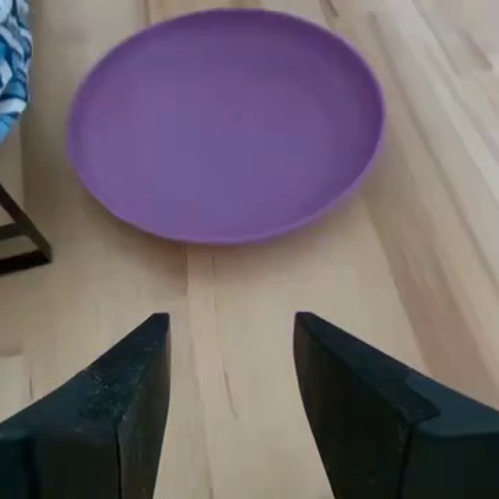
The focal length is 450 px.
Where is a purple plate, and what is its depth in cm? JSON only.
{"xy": [228, 115], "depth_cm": 30.7}
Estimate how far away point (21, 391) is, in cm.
23.3
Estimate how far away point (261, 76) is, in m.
0.32
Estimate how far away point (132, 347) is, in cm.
8.4
